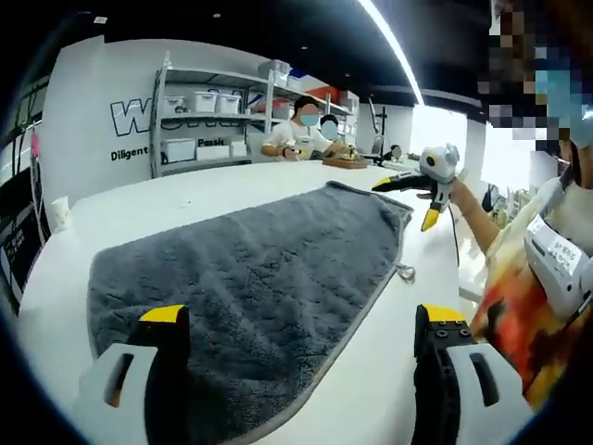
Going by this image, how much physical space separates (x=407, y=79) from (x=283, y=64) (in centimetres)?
314.5

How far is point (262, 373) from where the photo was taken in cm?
11.1

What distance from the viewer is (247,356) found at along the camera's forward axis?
0.406 ft

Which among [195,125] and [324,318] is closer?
[324,318]

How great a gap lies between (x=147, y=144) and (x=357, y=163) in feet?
8.052

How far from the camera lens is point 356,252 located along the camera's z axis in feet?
0.959

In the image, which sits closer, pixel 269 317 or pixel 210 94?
pixel 269 317

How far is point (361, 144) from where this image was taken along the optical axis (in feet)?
18.821

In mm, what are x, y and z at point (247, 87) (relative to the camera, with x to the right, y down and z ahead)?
(-825, -2115, 2482)

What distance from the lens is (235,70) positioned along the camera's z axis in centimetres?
232.3

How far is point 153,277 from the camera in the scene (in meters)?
0.188

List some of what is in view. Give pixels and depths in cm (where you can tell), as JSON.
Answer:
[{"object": "paper cup", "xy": [60, 215]}, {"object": "person", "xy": [515, 320]}, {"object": "dark grey towel", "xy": [259, 260], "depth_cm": 25.6}, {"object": "white table", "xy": [375, 371], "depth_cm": 11.8}]

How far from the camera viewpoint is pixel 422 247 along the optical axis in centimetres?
32.1

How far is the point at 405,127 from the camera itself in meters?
5.027

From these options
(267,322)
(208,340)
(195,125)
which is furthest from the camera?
(195,125)

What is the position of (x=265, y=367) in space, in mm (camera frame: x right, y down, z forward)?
(-26, 108, 116)

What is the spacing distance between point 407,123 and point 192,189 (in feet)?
21.216

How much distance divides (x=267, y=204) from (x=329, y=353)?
1.277 ft
